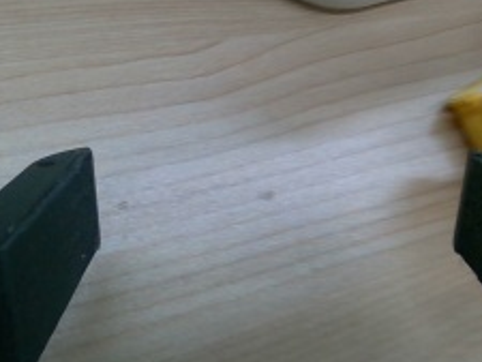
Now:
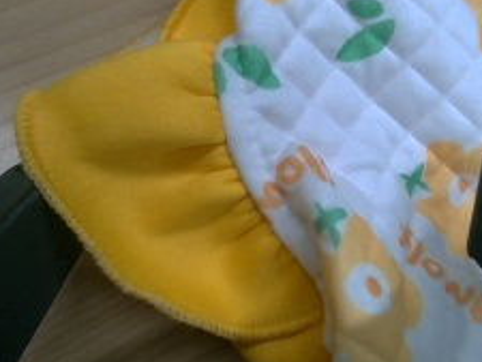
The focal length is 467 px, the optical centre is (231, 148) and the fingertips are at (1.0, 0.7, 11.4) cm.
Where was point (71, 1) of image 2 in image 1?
[426, 47]
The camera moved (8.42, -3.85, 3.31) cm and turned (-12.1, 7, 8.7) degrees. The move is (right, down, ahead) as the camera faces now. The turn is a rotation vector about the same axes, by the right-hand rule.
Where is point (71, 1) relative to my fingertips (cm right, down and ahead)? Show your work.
Match in image 1: (426, 47)
Lens distortion: small
Corrected for the turn = (426, 47) rotated by (12.1, -7, -8.7) degrees = (349, -82)
Shift in x = 349 - 71 = 278 px
Pixels from centre = 349 - 231 = 118 px
Depth = (focal length · move right - pixels from centre · move ahead) / shift = (467 · 8.42 - 118 · 3.31) / 278 = (3932.14 - 390.58) / 278 = 3541.56 / 278 = 12.7 cm
Right of the camera = (x - centre x) · depth / focal length = (71 - 231) · 12.7 / 467 = -4.4 cm
Down from the camera = (y - centre y) · depth / focal length = (1 - 148) · 12.7 / 467 = -4.0 cm
Offset = (right, down, depth) - fingertips = (-4.4, -4.0, 12.7) - (1.0, 0.7, 11.4) = (-5.4, -4.7, 1.3) cm
Would the fingertips close on that exact spot? no
